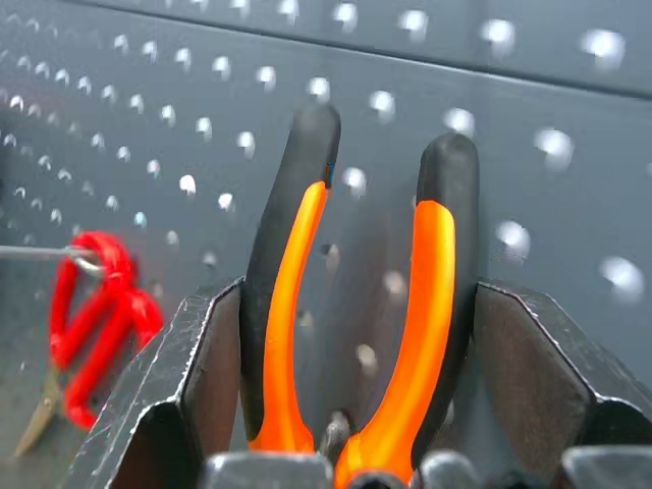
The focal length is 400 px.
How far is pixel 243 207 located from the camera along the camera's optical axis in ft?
0.494

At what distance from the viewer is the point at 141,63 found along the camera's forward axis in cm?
18.2

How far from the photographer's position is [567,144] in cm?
10.4

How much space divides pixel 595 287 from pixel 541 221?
2.1 centimetres

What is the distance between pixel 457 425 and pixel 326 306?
0.170 ft

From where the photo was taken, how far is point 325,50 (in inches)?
5.41

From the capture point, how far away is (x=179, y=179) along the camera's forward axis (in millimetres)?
168

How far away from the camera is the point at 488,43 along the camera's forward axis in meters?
0.113

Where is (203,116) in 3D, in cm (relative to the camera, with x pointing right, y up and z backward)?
(-4.8, 5.2, -16.2)

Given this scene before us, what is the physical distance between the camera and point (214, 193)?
0.158 metres

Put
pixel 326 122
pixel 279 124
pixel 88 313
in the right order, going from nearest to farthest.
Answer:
pixel 326 122, pixel 279 124, pixel 88 313

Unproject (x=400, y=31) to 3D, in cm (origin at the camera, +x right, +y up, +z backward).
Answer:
(2.5, 6.7, -12.5)

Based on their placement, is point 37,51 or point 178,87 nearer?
point 178,87

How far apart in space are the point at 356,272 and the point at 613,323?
69mm

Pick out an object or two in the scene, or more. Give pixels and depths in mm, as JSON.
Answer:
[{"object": "pliers", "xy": [426, 295], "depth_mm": 87}]

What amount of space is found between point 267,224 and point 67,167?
175 millimetres

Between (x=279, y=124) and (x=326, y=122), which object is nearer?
(x=326, y=122)

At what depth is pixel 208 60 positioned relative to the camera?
0.162m
